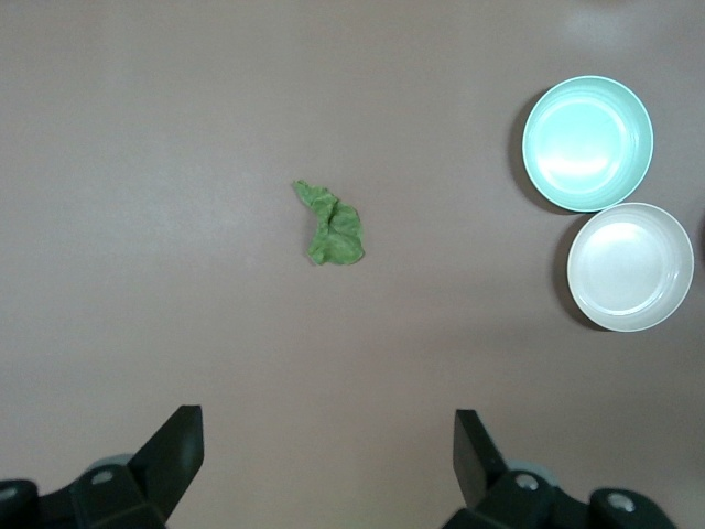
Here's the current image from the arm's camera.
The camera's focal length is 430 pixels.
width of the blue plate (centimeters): 19.4
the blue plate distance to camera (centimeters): 64.8
